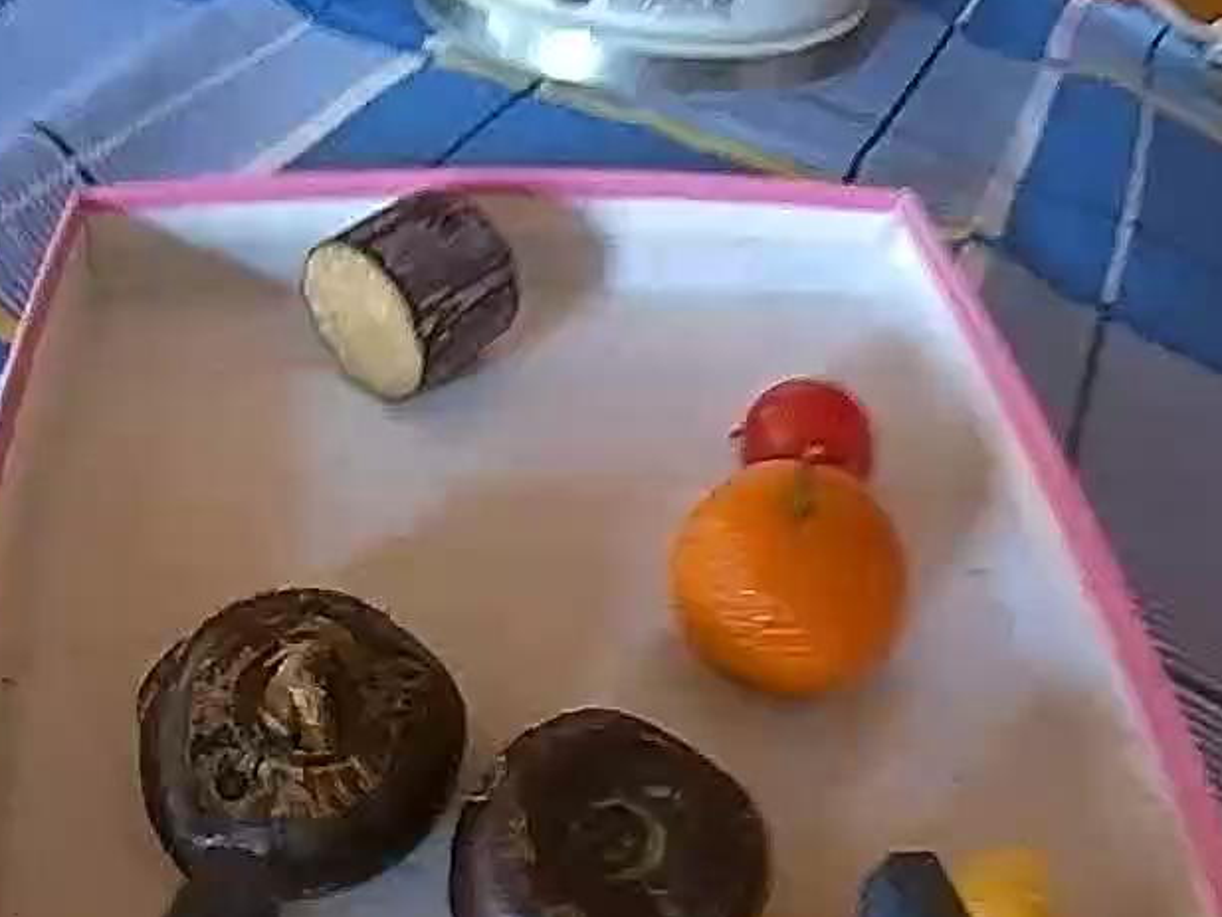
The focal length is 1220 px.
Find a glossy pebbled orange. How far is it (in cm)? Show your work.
Location: (785, 579)
Edges: (668, 580), (908, 580)
Span in pixels = 908 − 668 = 240 px
True span ≈ 3.9 cm
Distance from the camera = focal length × true span ÷ span in pixels = 1220 × 3.9 ÷ 240 = 19.8 cm
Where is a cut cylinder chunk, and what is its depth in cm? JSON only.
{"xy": [412, 294], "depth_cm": 22.0}
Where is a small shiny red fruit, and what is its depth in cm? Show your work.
Location: (803, 418)
Edges: (743, 417), (873, 434)
Span in pixels = √((873 − 743)² + (434 − 417)²) = 131 px
True span ≈ 2.4 cm
Distance from the camera = focal length × true span ÷ span in pixels = 1220 × 2.4 ÷ 131 = 22.4 cm
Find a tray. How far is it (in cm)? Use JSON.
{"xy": [1086, 533], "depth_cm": 20.1}
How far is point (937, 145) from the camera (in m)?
0.336
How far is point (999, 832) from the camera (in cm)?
19.2
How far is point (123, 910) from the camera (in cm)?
17.0
